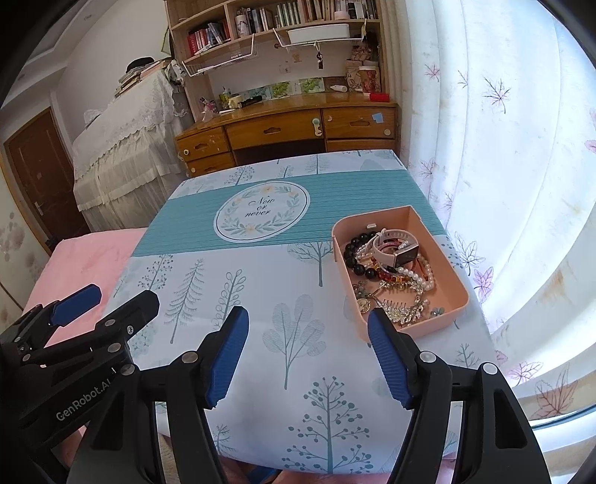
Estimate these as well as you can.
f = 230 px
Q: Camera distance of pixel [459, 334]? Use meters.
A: Roughly 0.219 meters
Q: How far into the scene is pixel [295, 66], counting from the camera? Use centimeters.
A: Roughly 111.6 centimeters
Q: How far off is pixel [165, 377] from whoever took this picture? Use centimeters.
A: Roughly 6.5 centimeters
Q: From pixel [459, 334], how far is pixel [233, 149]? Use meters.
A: Roughly 1.223 meters
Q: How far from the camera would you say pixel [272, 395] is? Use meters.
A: Roughly 0.213 meters
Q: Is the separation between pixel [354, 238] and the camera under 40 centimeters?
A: Yes
